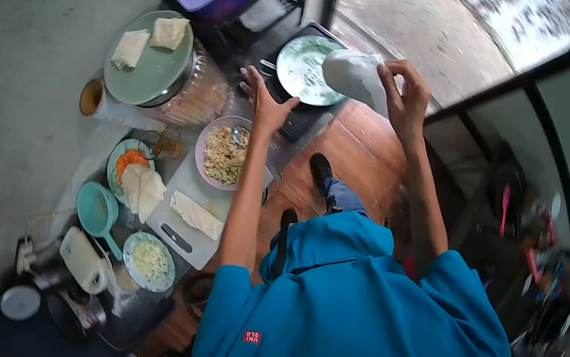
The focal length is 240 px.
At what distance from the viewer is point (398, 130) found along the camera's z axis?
0.331 metres

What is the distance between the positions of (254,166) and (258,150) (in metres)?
0.031

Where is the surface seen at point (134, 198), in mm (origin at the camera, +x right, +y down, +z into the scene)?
(-476, 66, 662)

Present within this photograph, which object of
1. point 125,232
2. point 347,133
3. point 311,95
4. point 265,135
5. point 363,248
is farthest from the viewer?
point 347,133

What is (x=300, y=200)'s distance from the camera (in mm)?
1468

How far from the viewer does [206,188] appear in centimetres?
67.6

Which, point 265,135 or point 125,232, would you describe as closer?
point 265,135

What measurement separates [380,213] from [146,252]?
50.50 inches

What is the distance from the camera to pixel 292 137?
667 mm

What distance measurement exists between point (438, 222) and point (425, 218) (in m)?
0.026

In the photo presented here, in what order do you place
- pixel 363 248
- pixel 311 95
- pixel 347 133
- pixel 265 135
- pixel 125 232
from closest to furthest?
1. pixel 265 135
2. pixel 363 248
3. pixel 311 95
4. pixel 125 232
5. pixel 347 133

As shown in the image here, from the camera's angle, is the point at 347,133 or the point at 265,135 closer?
the point at 265,135

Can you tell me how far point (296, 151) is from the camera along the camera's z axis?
2.226ft

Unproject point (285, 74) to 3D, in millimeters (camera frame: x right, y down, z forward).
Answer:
(3, -289, 629)

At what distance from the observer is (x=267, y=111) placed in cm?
45.3

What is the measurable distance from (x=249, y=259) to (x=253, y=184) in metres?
0.131

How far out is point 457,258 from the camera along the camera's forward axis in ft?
0.956

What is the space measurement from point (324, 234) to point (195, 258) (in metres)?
0.411

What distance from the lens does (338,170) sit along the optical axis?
140.9cm

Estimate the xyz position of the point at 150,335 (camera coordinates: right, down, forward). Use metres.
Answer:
(-0.910, 1.111, 1.230)

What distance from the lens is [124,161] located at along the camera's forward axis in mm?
687

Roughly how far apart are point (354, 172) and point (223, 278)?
1.188 metres
